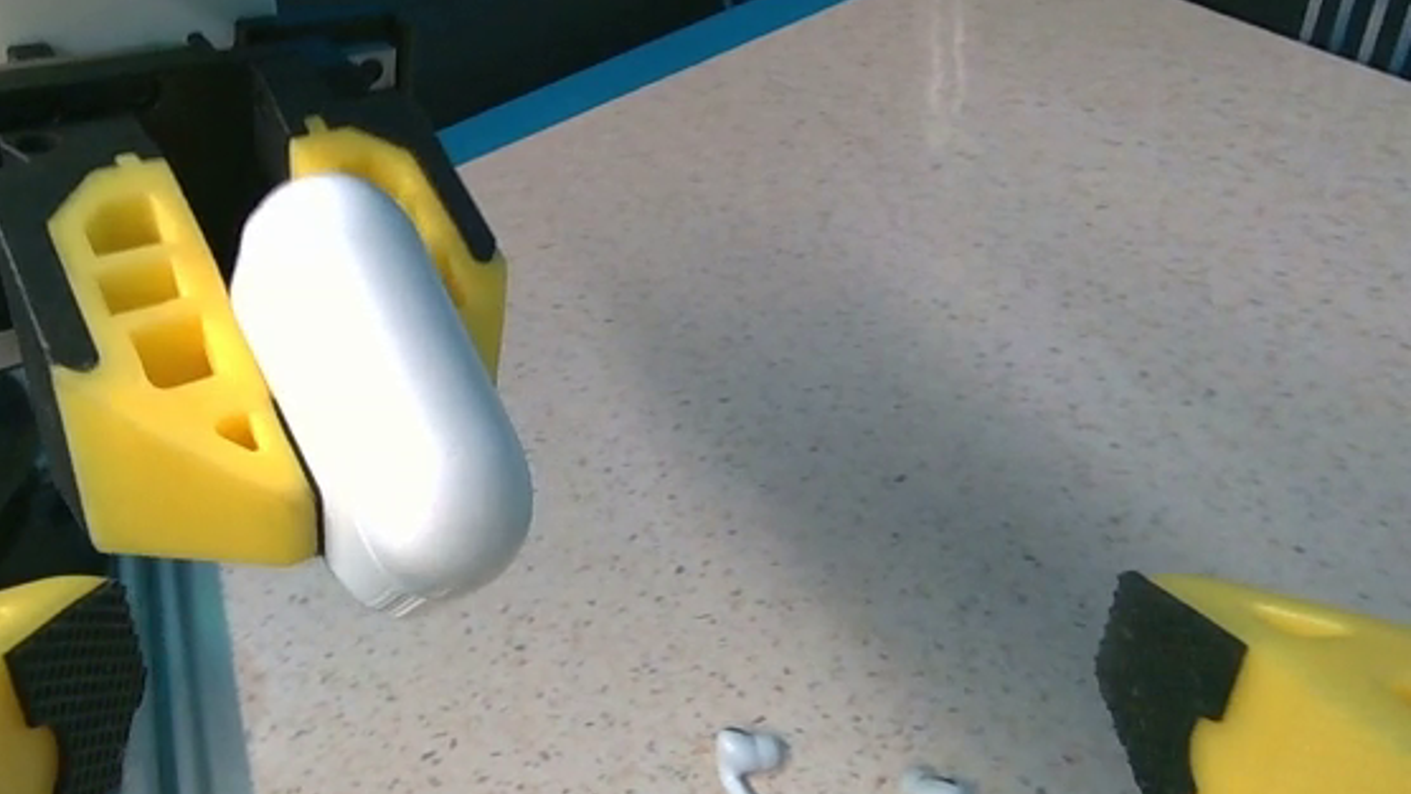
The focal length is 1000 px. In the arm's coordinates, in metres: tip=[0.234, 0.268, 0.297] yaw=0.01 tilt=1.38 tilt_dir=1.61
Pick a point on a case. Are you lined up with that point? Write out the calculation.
Case: at (384, 402)
Spot straight below the gripper: below the image
Error right in the image ≈ -0.028 m
Error up in the image ≈ 0.032 m
Image right, in the arm's axes = (cos(yaw), sin(yaw)) = (cos(0.01), sin(0.01)) = (1.000, 0.010)
Image up, in the arm's axes = (-sin(yaw), cos(yaw)) = (-0.010, 1.000)
Move = error right · image right + error up · image up = -0.028 · (1.000, 0.010) + 0.032 · (-0.010, 1.000) = (-0.028, 0.032) m
Target = tip + move = (0.234, 0.268) + (-0.028, 0.032) = (0.206, 0.300) m
Distance to move = √((-0.028)² + 0.032²) = 0.043 m
Lined up (within 0.02 m)? 0.043 ≥ 0.02, so no
